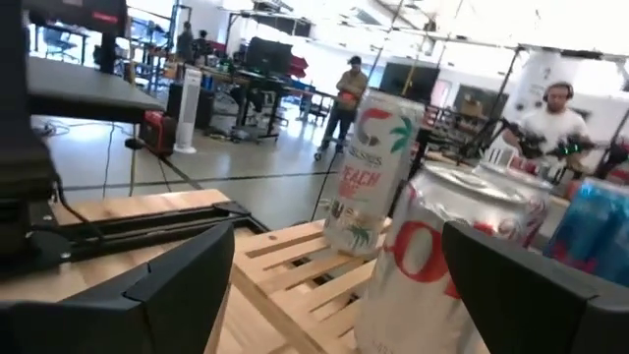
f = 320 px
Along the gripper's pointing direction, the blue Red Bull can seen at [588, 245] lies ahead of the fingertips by 9 centimeters.
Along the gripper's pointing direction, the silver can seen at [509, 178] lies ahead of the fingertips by 12 centimeters.
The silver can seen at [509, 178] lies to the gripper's right.
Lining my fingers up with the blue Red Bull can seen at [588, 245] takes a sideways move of 18 centimeters right.
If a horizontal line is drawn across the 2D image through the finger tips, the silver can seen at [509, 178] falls above it.
